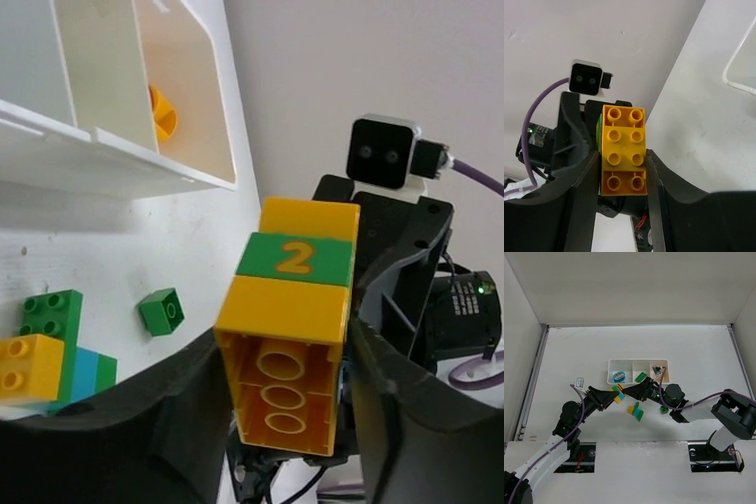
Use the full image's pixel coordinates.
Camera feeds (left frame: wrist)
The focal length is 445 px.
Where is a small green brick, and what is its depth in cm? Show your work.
Location: (161, 311)
Endpoints: (154, 293), (169, 333)
Size in pixels = sqrt((169 - 154)^2 + (333 - 293)^2) = 43 px
Physical size: about 3.7 cm
Depth = focal length * physical size / size in pixels = 445 * 3.7 / 43 = 38.3 cm
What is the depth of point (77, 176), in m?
0.262
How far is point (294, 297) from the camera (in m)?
0.113
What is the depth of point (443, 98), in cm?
78.5
